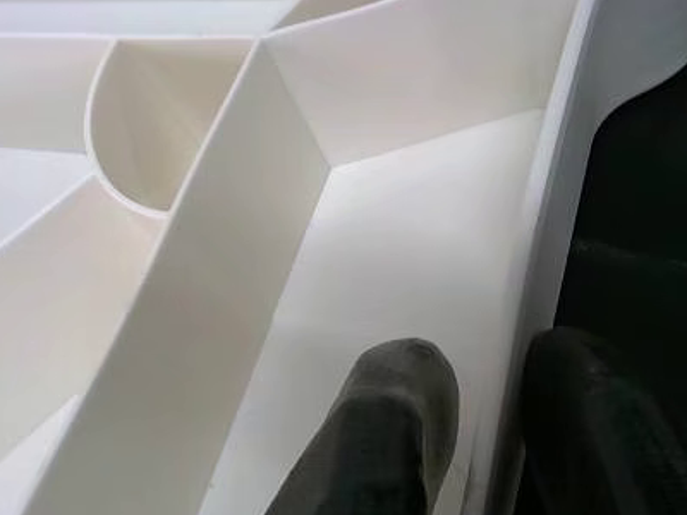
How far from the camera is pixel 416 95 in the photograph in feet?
0.51

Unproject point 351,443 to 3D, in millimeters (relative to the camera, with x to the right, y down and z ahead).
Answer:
(1, 18, 67)

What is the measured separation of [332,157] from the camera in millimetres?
170

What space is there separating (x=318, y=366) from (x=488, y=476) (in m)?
0.06

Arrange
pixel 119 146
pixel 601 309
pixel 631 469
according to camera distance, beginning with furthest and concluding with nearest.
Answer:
pixel 119 146, pixel 601 309, pixel 631 469

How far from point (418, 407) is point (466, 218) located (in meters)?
0.07

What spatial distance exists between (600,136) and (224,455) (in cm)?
10.0

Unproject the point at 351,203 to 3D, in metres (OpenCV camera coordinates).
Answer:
(0.002, -0.012, 0.162)

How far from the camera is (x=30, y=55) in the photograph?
182 millimetres

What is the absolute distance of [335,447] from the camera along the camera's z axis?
68 mm

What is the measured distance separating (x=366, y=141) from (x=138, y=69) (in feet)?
0.17

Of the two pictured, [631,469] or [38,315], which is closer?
[631,469]

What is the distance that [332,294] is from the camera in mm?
149

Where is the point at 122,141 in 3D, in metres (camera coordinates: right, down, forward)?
(-0.047, -0.025, 0.158)

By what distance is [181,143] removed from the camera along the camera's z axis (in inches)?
6.55

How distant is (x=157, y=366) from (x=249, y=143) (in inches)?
2.03

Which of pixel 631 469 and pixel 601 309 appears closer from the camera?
pixel 631 469

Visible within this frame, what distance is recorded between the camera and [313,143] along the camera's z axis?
167mm

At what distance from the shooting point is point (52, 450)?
0.346ft

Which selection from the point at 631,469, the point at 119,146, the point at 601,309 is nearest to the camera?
the point at 631,469

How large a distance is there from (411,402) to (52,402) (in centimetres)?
10.6

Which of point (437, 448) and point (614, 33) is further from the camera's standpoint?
point (614, 33)

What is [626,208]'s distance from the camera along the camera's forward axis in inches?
5.09
